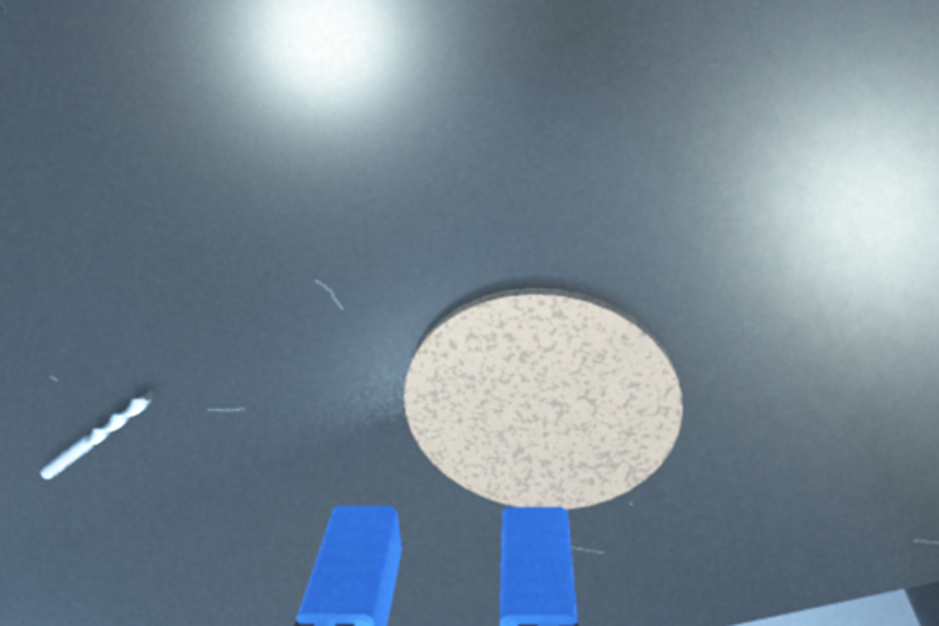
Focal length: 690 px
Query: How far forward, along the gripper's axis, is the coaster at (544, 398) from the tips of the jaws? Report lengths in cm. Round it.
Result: Close to 11 centimeters.
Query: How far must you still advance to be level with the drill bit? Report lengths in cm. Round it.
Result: About 12 centimeters, forward only.
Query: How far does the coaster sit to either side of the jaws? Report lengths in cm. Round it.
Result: Roughly 2 centimeters to the right.
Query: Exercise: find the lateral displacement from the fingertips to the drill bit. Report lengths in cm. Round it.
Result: Around 14 centimeters to the left.
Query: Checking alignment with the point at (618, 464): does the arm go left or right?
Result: Pretty sure it's right.
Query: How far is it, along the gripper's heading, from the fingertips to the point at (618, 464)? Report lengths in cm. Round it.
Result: 11 centimeters along the approach axis.
